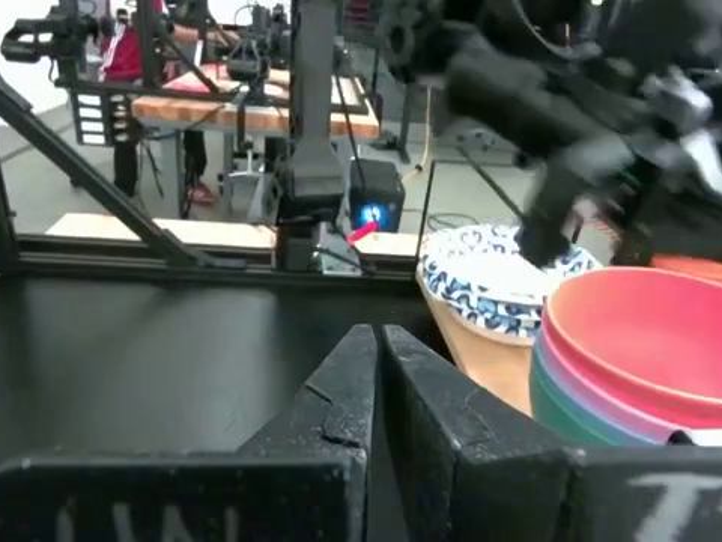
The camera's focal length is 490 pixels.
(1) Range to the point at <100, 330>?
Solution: 19.4 inches.
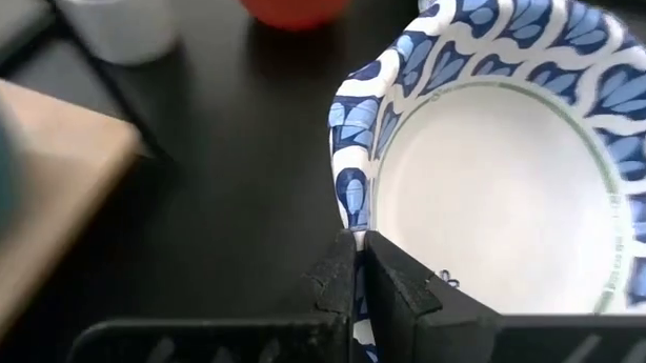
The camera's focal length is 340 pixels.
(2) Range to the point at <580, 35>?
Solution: 5.9 inches.
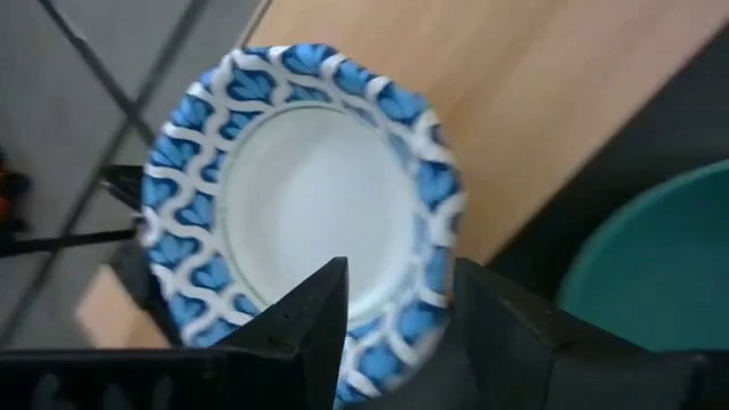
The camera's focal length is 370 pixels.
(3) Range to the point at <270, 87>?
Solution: 6.7 inches.
